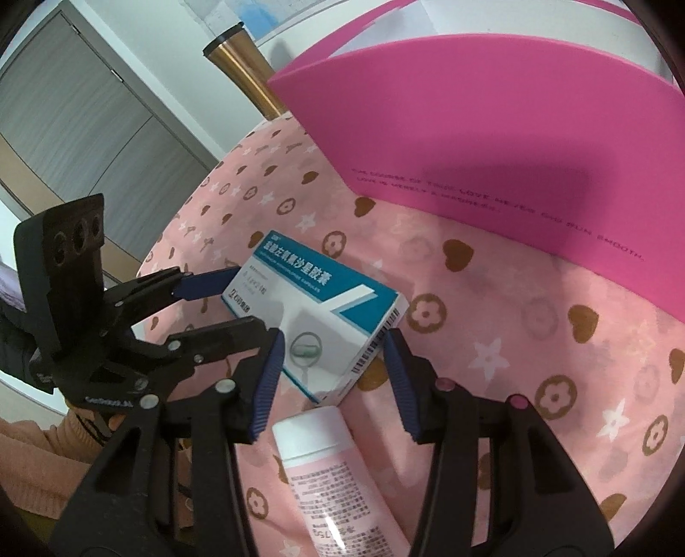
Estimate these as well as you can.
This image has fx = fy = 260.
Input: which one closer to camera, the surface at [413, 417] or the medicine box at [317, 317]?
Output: The surface at [413, 417]
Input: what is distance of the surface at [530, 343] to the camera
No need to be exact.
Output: 0.09 m
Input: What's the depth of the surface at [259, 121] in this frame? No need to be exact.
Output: 0.81 m
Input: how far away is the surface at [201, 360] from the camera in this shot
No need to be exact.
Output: 0.11 m
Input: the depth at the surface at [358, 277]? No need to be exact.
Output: 0.14 m
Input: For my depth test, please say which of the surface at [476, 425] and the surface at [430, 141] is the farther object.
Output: The surface at [430, 141]
